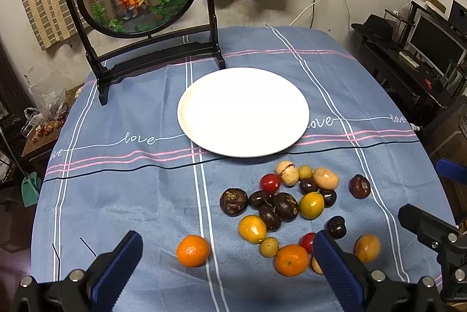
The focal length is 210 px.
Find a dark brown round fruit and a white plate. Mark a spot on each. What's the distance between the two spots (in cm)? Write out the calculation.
Dark brown round fruit: pixel (233, 200), depth ~ 30.6 cm
White plate: pixel (241, 112), depth ~ 41.5 cm
Difference in the image plane ~ 16.6 cm
Depth difference = 41.5 - 30.6 = 10.9 cm
Straight-line distance = sqrt(difference in the image plane**2 + depth difference**2) = sqrt(16.6**2 + 10.9**2) = 19.9 cm
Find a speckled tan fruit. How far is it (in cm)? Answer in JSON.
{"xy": [325, 179], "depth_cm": 29.9}
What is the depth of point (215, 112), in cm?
41.7
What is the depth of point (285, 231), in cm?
29.5
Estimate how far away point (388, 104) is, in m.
0.41
